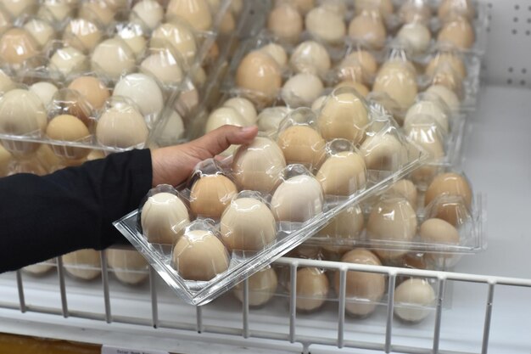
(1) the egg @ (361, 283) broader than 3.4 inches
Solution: No
